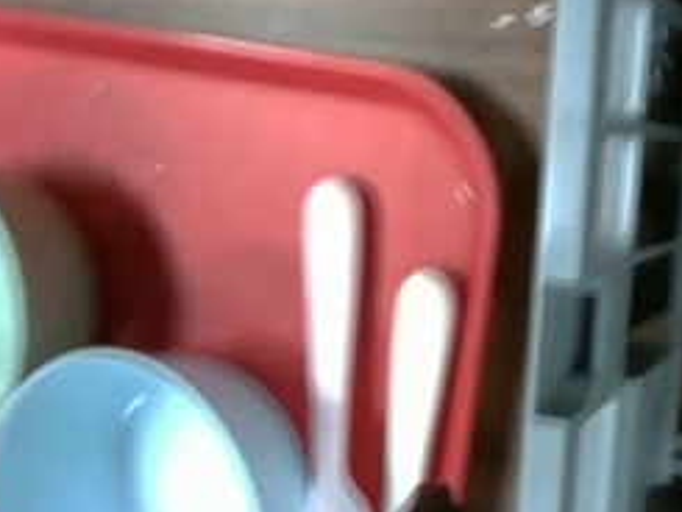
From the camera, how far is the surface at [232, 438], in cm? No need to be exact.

Close to 31 centimeters.

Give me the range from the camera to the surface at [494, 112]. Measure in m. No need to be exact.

Its depth is about 0.29 meters.

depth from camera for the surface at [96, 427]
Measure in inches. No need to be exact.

It's 15 inches away.

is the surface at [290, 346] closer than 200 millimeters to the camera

Nope

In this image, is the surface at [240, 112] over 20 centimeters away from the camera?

Yep

